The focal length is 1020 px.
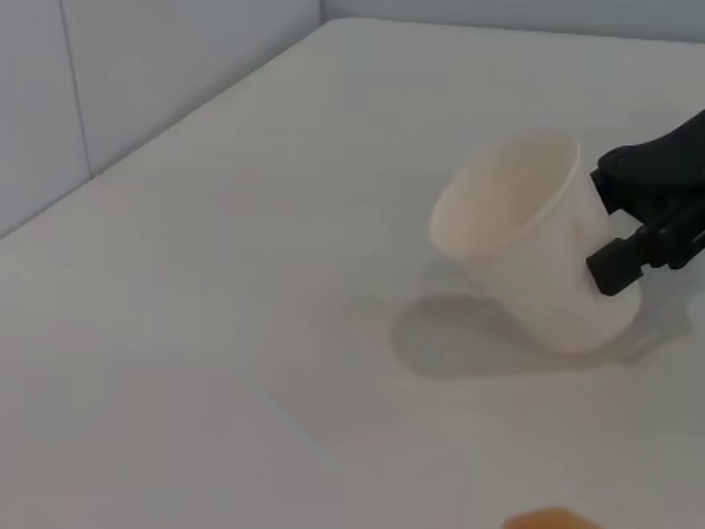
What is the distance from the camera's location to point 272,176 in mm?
670

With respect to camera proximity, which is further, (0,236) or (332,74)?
(332,74)

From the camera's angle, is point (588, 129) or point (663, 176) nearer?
point (663, 176)

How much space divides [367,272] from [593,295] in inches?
5.52

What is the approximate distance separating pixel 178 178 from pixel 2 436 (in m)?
0.267

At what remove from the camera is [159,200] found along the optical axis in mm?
643

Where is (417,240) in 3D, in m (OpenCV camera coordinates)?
(0.038, -0.014, 0.588)

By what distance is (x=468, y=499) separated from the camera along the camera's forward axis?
0.402 m

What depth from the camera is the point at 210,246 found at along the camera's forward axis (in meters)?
0.588

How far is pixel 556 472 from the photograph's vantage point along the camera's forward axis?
41.4 cm

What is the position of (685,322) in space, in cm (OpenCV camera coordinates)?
(16.4, 2.8, 50.8)

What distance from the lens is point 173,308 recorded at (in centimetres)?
52.8

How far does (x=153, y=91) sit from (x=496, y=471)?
0.427m

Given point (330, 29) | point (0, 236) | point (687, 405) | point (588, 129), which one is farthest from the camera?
point (330, 29)

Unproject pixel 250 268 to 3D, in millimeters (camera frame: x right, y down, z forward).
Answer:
(-57, 2, 563)

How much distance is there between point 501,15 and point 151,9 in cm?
35.9

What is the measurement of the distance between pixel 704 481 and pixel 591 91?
0.445 metres

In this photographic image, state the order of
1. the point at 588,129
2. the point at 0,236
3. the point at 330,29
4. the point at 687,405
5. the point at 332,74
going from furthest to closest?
the point at 330,29 → the point at 332,74 → the point at 588,129 → the point at 0,236 → the point at 687,405

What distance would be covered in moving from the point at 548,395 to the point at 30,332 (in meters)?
0.255

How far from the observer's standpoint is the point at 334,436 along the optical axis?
43.6 centimetres

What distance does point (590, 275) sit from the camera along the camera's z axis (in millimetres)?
453

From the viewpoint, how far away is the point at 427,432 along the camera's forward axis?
43.7 cm

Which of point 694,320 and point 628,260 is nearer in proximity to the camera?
point 628,260
